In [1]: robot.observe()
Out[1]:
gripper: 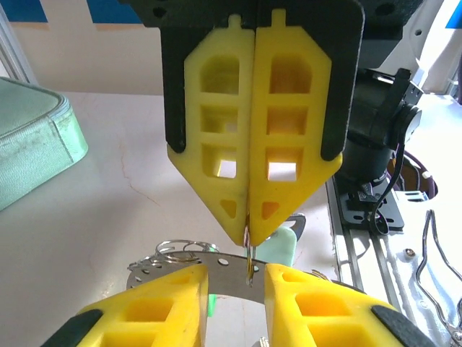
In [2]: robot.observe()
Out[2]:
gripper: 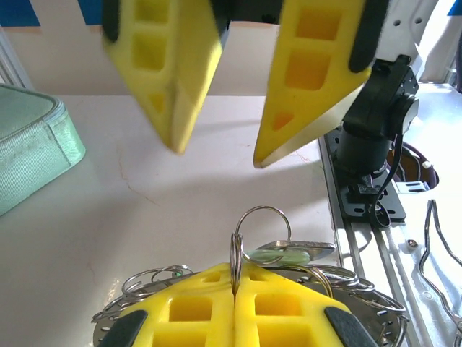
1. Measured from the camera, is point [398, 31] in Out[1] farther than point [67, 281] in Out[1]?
no
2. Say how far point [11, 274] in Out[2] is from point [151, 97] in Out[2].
Best guess: 0.325 metres.
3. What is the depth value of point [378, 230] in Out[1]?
0.318 metres, roughly.
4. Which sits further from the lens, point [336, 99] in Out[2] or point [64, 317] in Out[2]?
The more distant is point [64, 317] in Out[2].
